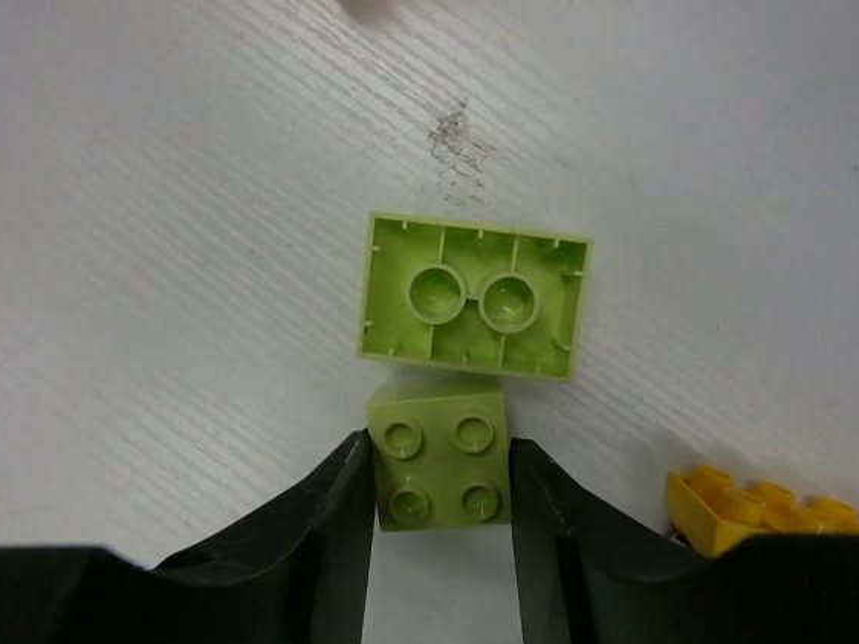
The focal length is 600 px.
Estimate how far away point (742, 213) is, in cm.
14.4
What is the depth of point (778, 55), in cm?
13.8
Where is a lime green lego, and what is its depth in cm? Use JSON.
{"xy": [466, 297], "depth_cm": 12.5}
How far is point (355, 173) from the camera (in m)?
0.144
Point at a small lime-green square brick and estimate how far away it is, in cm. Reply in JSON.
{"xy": [439, 436], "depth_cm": 13.6}
